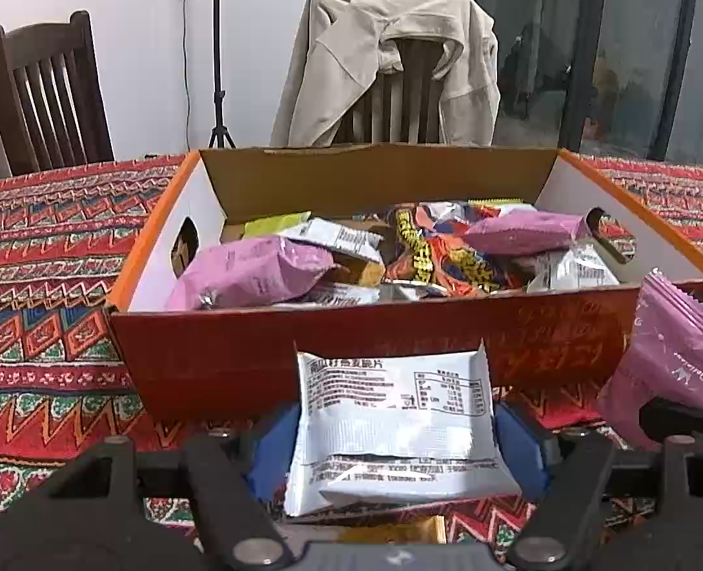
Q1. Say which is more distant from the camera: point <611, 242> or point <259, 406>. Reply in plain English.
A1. The more distant is point <611, 242>.

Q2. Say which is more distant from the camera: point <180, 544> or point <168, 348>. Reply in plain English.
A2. The more distant is point <168, 348>.

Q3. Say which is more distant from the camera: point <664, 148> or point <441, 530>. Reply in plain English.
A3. The more distant is point <664, 148>.

